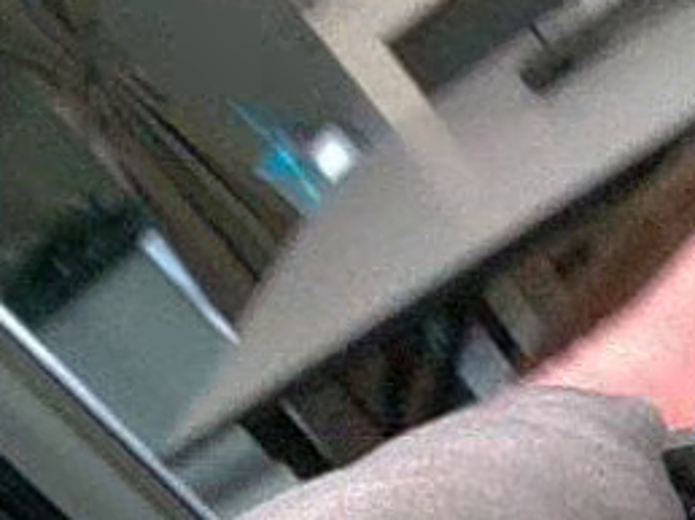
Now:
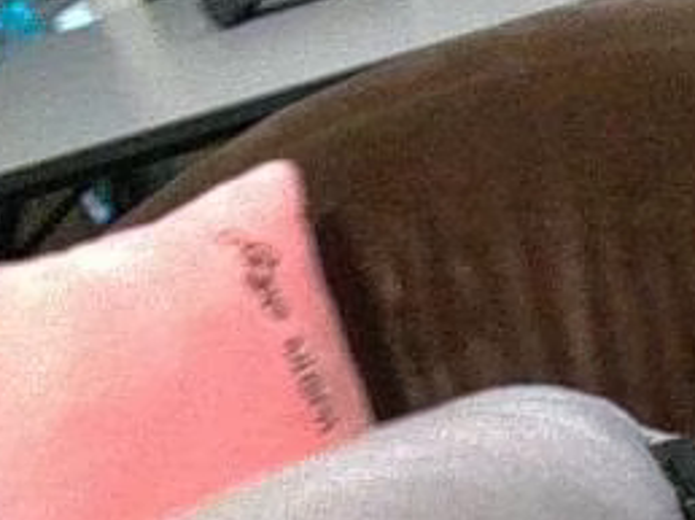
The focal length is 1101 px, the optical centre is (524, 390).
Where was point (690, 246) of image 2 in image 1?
out of view
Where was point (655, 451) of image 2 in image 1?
on the gripper
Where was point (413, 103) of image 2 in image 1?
out of view
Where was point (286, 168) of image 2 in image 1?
out of view
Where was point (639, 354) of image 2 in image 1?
out of view
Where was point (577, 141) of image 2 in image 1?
out of view
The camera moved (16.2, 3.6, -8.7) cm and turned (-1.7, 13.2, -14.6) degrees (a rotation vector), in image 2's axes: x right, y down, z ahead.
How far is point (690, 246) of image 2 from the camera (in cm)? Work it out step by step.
In image 1: out of view, so can't triangulate
Estimated depth ≈ 63.7 cm
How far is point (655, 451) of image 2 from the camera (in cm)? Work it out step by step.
In image 1: it moves with the camera, so can't triangulate
Estimated depth ≈ 8.2 cm
